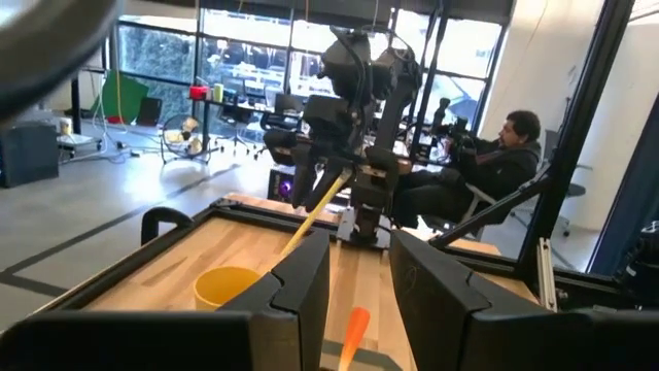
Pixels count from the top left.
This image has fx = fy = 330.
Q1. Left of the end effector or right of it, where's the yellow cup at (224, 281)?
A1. left

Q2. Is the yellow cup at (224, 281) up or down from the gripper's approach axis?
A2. down

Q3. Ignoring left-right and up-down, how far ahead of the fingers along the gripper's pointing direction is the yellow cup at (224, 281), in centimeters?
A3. about 24.8 cm

